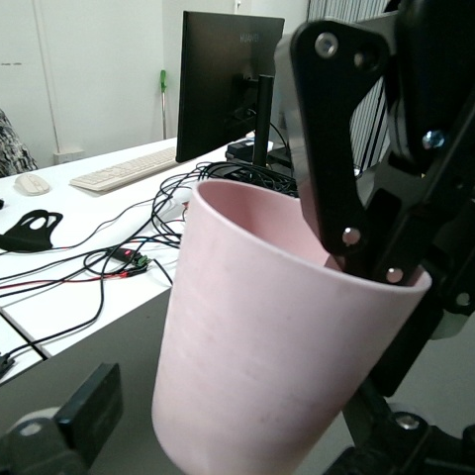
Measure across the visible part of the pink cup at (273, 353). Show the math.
True size ≈ 6.3 cm
Edge pixels: (171, 296), (350, 397)
Size in pixels = √((350 - 171)² + (397 - 296)²) = 206 px
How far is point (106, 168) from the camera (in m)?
1.171
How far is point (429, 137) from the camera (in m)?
0.107
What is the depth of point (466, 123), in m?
0.101
